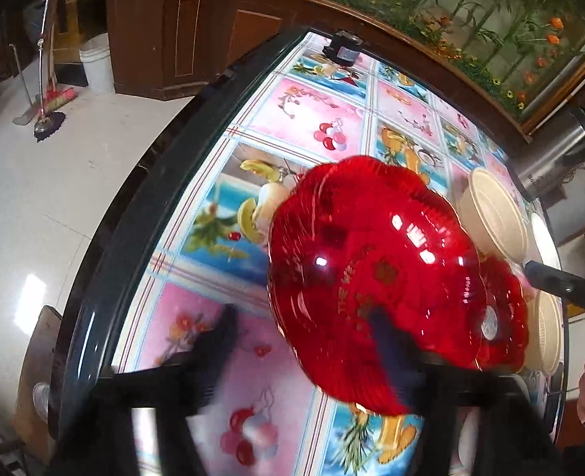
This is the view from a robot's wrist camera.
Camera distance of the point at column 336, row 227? ~8.7 inches.
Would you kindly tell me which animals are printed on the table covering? The table covering is actually printed with fruit, such as cherries and pineapples, rather than animals.
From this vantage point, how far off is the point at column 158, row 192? ~7.5 inches.
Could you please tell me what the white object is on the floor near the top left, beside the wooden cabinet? It is a white bucket.
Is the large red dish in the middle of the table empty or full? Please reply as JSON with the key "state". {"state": "empty"}
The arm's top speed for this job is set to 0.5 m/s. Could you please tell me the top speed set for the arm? The arm's top speed is set to 0.5 m/s.
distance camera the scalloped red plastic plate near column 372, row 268 ~8.5 inches.
